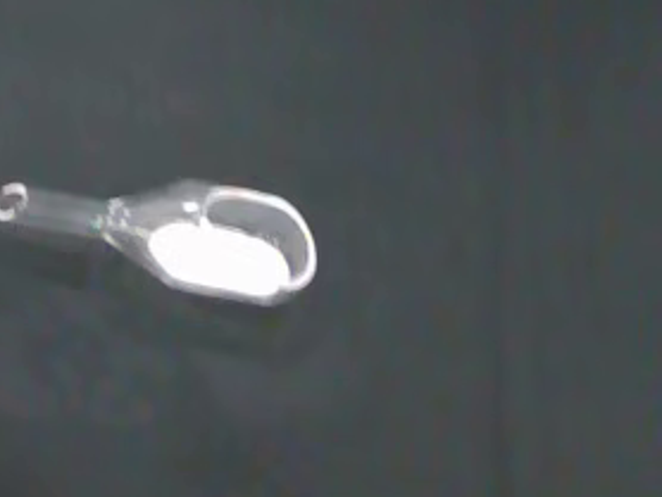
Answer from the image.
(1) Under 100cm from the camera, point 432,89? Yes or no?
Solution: yes
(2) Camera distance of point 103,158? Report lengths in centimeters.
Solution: 48.5
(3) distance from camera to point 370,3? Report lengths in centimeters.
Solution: 56.2
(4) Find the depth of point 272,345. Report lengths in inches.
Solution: 18.8
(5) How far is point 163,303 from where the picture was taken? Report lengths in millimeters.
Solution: 469
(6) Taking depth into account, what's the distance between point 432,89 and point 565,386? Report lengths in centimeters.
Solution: 12.3
